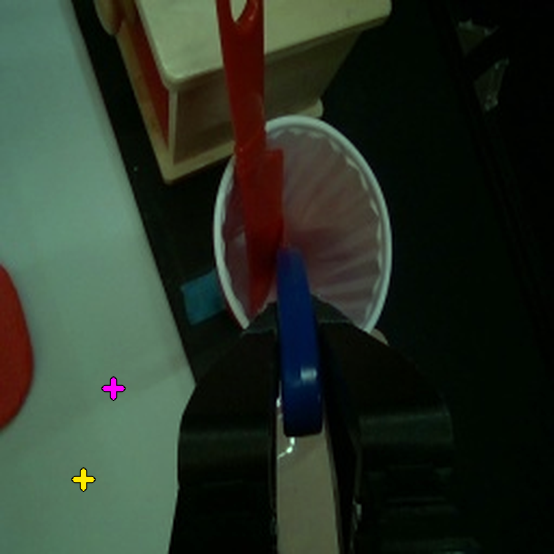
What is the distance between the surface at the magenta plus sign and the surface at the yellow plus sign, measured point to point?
around 4.4 centimetres

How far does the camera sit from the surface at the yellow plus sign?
around 21.3 centimetres

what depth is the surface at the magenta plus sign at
around 22.6 centimetres

